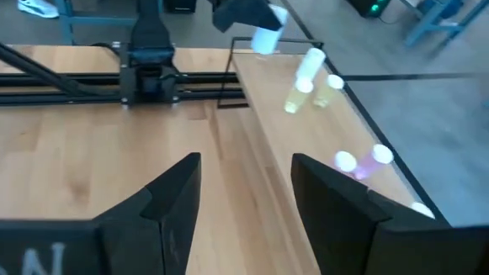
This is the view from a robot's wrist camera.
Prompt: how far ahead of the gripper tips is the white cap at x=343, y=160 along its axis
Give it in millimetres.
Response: 209 mm.

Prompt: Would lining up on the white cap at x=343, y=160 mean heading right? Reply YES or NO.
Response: YES.

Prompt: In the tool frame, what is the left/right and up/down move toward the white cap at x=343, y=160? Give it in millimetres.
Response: Right by 147 mm, then down by 112 mm.

